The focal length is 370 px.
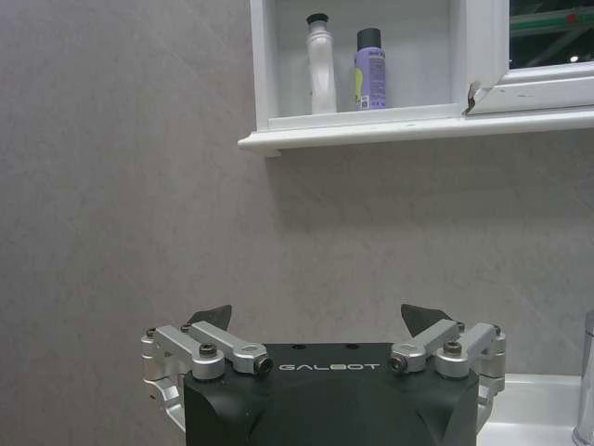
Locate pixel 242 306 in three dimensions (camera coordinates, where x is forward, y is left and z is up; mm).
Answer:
(623, 96, -134)

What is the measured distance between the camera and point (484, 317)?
0.560 m

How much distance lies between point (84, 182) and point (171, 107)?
212 millimetres

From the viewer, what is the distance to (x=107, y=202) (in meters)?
0.645

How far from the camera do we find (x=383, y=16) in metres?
0.543

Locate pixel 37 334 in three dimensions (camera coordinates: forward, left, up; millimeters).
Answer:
(693, 503, -205)

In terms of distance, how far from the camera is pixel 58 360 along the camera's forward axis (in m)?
0.693

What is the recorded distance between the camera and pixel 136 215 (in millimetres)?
639

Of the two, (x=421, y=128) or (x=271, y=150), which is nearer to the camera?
(x=421, y=128)

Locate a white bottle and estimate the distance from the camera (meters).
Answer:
(319, 64), 0.499 meters

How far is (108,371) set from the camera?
680 mm

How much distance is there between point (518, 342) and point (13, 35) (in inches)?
39.09

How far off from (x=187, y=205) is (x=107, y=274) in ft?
0.668

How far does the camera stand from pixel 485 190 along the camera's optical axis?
0.539 metres

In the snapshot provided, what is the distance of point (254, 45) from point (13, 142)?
19.83 inches

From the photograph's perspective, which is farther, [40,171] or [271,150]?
[40,171]

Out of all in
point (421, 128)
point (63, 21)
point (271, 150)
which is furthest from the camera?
point (63, 21)

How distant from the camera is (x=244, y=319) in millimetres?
624

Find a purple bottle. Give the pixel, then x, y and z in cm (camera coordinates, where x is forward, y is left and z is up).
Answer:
(369, 68), at (49.2, -9.6, 21.5)
